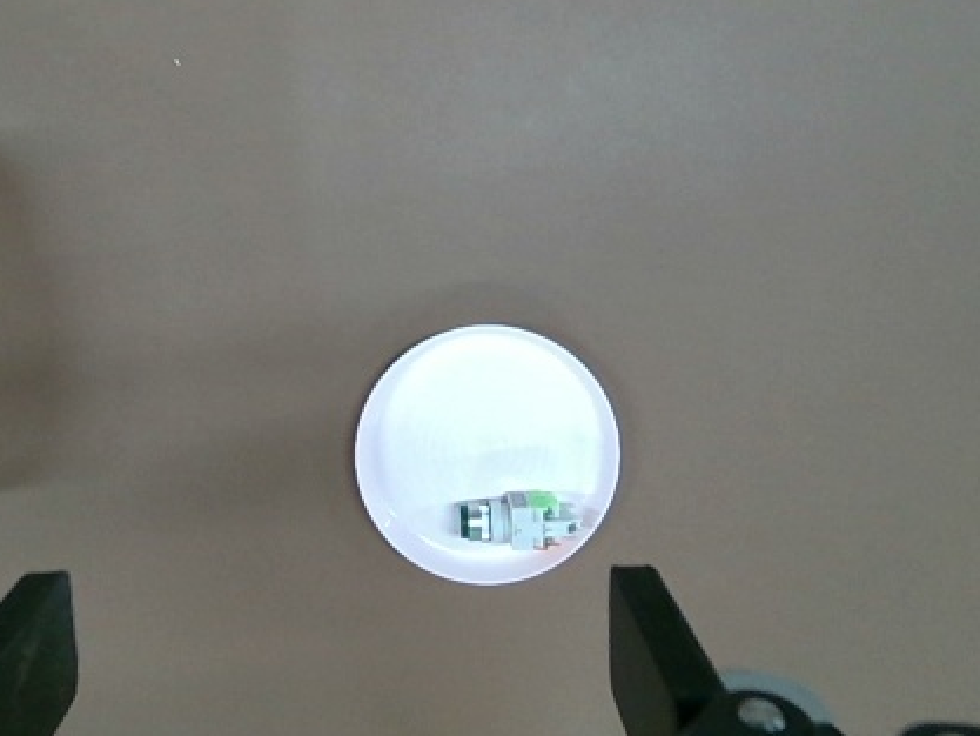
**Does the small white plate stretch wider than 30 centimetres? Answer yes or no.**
No

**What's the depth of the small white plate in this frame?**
64 centimetres

